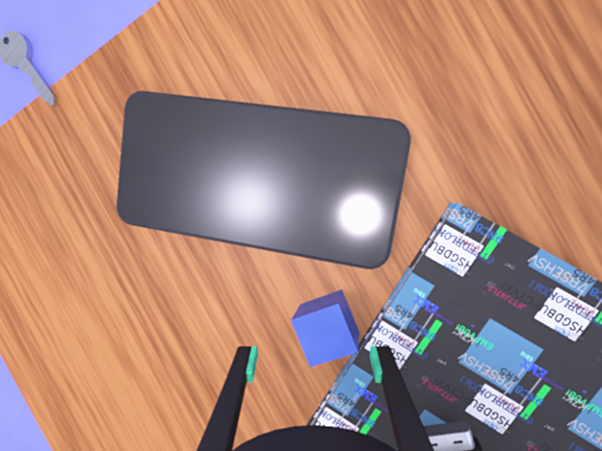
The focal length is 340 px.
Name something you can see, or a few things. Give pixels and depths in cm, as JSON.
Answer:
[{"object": "block", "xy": [326, 328], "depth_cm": 15.0}, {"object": "phone", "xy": [263, 176], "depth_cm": 16.5}, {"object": "key", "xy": [20, 59], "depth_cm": 18.9}]

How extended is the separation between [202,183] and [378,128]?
8.8 cm

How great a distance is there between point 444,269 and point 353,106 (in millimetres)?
85

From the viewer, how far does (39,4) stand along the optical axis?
0.618ft

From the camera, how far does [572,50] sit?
0.143 metres

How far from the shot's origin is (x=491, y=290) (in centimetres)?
14.7

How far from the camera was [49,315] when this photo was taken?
0.674 feet

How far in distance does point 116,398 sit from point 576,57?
0.947ft

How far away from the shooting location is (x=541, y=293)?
0.469 ft

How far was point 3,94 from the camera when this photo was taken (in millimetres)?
198

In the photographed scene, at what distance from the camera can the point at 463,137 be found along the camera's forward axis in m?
0.154

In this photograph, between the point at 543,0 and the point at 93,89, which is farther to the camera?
the point at 93,89

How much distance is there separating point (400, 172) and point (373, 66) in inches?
2.02

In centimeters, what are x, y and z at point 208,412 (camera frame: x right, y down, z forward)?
(-5.1, 10.4, 19.1)

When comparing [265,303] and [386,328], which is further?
[265,303]

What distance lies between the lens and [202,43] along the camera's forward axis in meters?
0.173

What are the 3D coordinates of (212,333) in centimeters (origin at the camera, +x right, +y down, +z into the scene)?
(-4.8, 5.8, 18.6)
